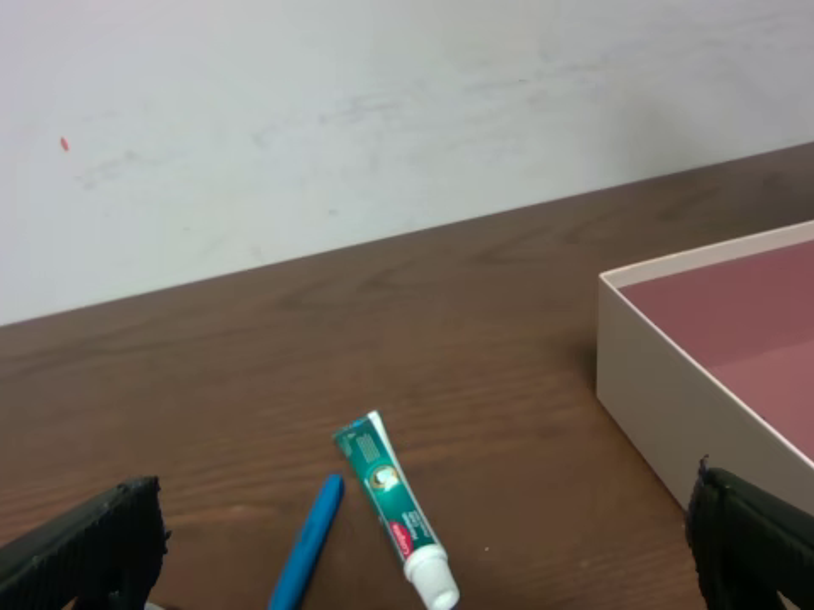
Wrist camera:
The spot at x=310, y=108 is 15 cm above the tabletop.
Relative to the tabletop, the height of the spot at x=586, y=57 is 15 cm.
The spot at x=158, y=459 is 0 cm above the tabletop.
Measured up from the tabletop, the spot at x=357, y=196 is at 5 cm.
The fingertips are 17 cm off the tabletop.
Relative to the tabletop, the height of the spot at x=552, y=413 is 0 cm.
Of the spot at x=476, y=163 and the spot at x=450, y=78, the spot at x=450, y=78 is higher.
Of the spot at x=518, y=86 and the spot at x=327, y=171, the spot at x=518, y=86 is higher.
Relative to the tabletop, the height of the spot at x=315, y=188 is 7 cm.
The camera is 25 cm above the tabletop.
